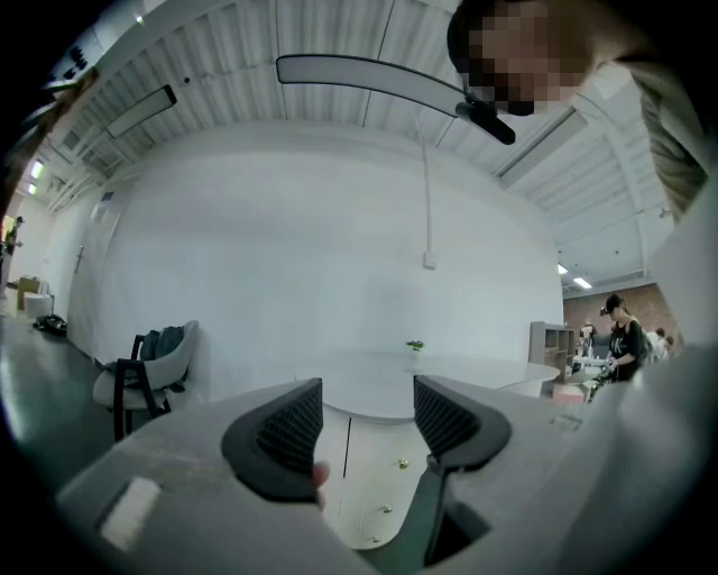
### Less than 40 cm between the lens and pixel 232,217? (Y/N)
N

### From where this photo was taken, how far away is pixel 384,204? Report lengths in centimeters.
101.6 cm

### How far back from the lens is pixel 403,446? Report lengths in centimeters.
31.5 cm

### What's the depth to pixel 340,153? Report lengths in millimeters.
1042 mm

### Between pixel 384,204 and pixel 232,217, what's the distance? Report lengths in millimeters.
970 mm

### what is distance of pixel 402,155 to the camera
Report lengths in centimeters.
113.0 cm

